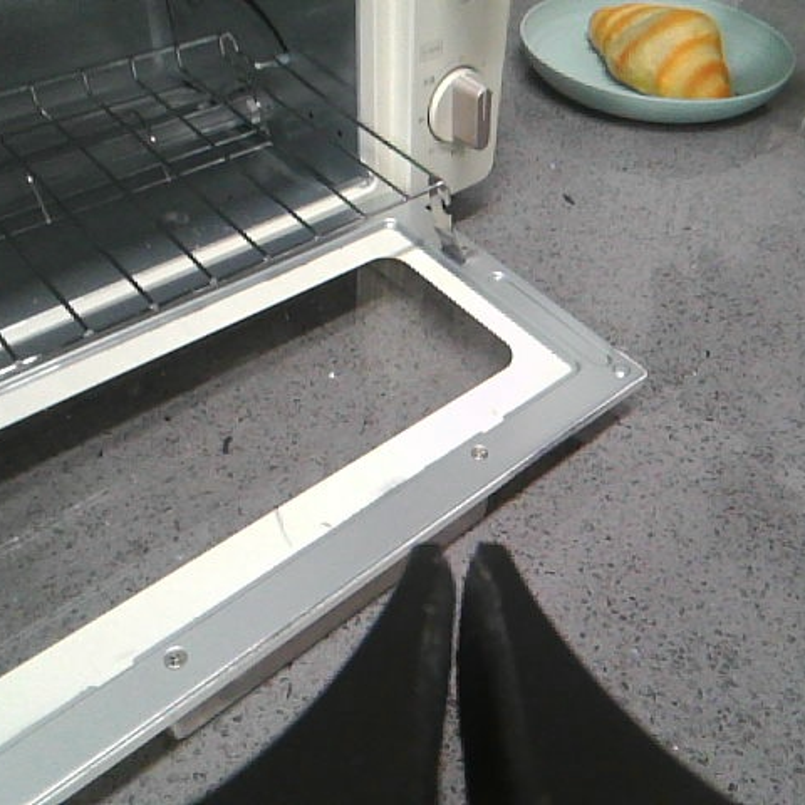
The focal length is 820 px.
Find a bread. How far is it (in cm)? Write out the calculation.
Position in the image: (659, 49)
Opposite edges: (597, 51), (721, 51)
Size in the image = 721 − 597 = 124 px
Actual size ≈ 9.2 cm
Distance from the camera = focal length × actual size / size in the image = 820 × 9.2 / 124 = 60.8 cm
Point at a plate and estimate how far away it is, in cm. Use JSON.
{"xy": [564, 57], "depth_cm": 62.0}
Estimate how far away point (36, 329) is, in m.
0.326
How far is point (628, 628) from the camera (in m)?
0.291
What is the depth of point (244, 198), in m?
0.406
